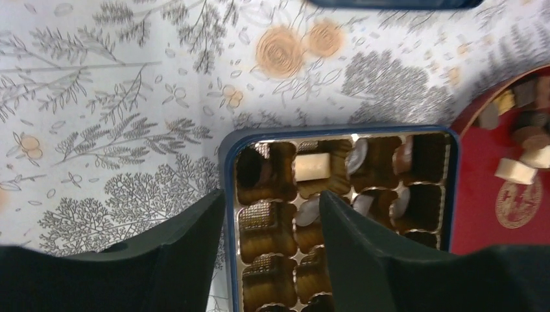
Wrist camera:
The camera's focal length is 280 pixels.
Input: Please tell me how long the cream-white chocolate at x=514, y=171 is. I need it in centimetres. Round it.
Output: 4 cm
Input: To pick up the cream-white chocolate at x=514, y=171, how wide is it across? I need it in centimetres. Round it.
Output: 2 cm
Input: I want to know how far the cream-white chocolate at x=514, y=171 is from the camera. I need it in centimetres. Round it.
Output: 29 cm
Input: Camera distance of the red plate? I need it in centimetres. Round it.
Output: 32 cm
